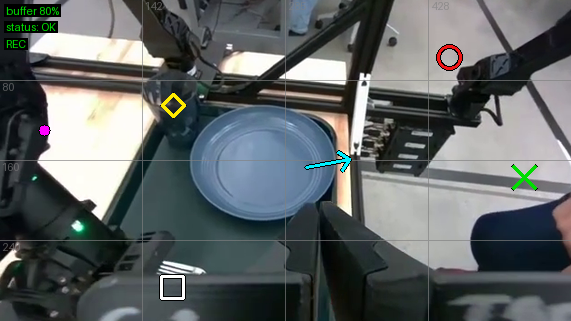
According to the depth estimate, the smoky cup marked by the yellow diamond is 483 mm from the camera.
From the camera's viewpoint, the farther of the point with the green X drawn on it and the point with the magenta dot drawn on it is the point with the green X drawn on it.
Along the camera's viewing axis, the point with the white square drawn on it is 35 mm out.
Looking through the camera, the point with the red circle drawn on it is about 2130 mm away.
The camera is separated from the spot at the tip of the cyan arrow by 564 mm.
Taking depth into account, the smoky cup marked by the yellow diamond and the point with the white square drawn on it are 490 mm apart.
